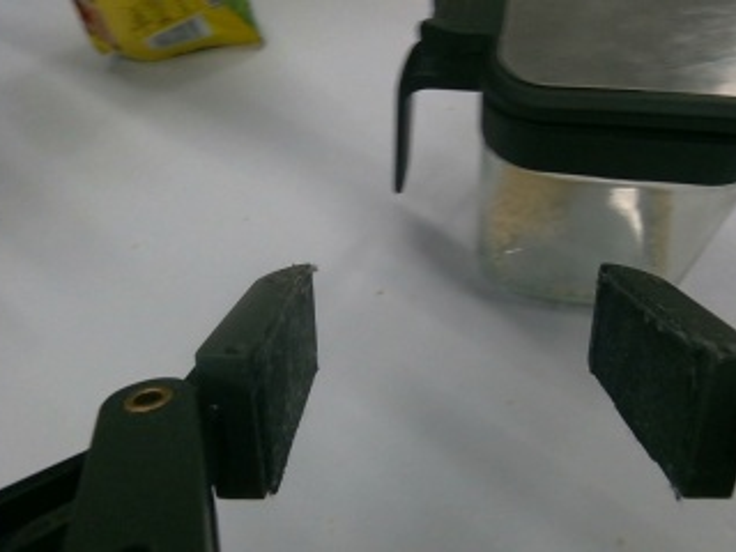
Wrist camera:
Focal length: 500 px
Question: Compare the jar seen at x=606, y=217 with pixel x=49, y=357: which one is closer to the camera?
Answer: jar seen at x=606, y=217

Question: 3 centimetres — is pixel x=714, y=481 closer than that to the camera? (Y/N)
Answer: N

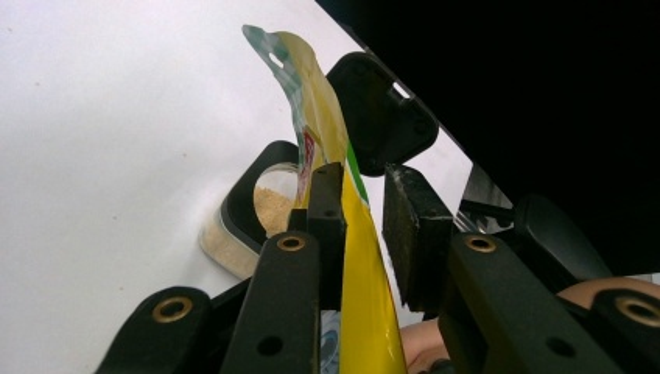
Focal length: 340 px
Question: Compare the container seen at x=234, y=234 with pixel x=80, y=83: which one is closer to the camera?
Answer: container seen at x=234, y=234

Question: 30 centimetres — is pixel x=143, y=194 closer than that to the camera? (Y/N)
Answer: Y

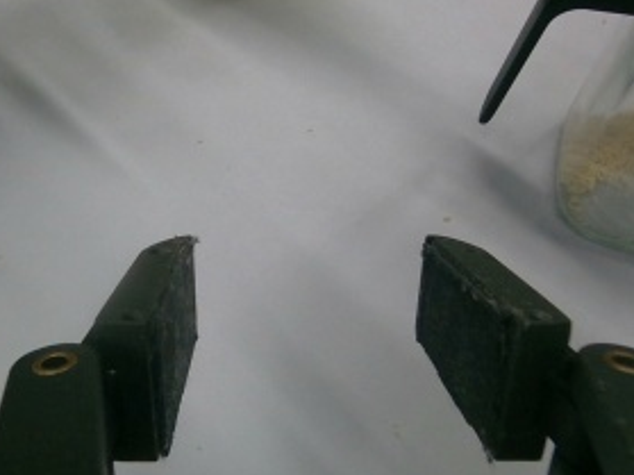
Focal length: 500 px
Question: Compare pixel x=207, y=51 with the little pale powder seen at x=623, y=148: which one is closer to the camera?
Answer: little pale powder seen at x=623, y=148

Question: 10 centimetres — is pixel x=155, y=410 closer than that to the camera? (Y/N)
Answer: Y

